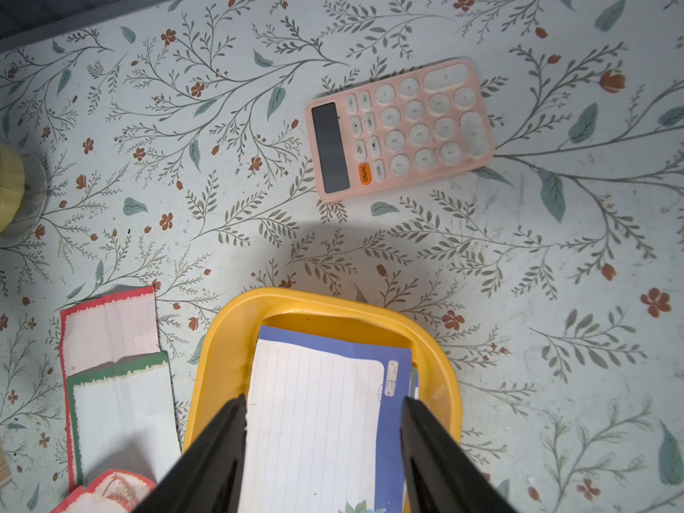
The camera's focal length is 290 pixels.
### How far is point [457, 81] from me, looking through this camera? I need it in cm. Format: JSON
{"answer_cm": 23.7}

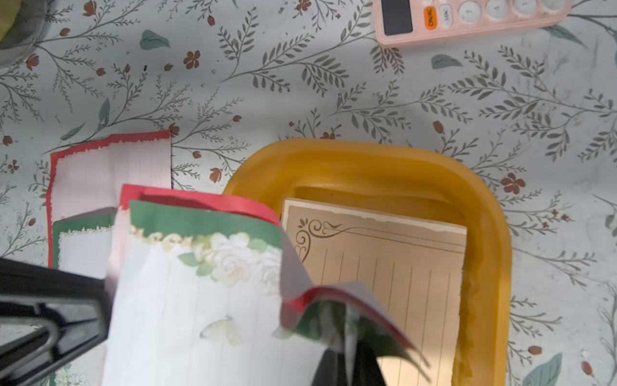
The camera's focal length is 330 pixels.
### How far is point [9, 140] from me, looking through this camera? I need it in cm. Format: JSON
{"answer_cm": 35.1}

